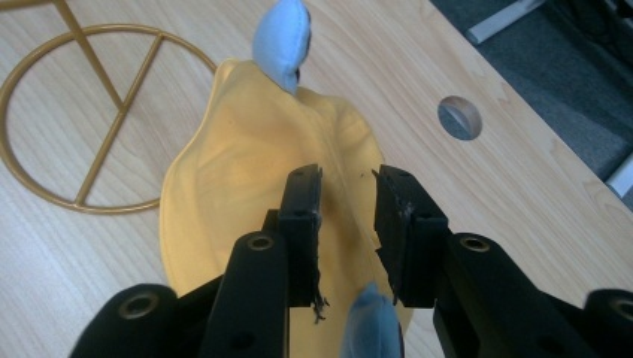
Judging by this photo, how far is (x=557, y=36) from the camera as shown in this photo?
4.545 ft

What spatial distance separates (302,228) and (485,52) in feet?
4.718

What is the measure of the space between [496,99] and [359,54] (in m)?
0.155

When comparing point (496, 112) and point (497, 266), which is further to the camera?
point (496, 112)

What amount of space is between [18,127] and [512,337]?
0.995 ft

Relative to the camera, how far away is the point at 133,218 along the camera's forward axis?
0.739 ft

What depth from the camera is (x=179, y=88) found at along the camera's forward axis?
26.3 cm

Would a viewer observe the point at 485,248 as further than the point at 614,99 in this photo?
No

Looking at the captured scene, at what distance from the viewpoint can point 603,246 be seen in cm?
31.1

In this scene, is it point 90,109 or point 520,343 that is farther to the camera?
point 90,109

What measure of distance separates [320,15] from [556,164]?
0.284 m

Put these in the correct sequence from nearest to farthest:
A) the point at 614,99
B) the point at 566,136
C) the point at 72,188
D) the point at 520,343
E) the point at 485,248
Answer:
the point at 520,343 < the point at 485,248 < the point at 72,188 < the point at 566,136 < the point at 614,99

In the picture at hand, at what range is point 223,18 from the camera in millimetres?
295

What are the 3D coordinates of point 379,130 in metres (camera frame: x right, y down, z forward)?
(0.058, -0.044, 0.295)

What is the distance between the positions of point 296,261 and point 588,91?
5.616 feet

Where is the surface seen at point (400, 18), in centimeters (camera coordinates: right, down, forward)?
(9.1, -17.2, 34.7)

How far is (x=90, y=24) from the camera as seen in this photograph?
26.3cm

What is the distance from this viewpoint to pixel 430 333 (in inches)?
9.64

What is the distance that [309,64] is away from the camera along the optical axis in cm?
30.1

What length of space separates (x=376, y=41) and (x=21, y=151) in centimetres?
31.0

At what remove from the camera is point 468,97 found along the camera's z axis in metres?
0.332

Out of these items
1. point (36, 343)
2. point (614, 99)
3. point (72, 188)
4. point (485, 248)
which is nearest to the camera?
point (485, 248)

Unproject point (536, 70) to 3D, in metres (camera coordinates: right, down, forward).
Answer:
(0.881, -0.431, 1.285)
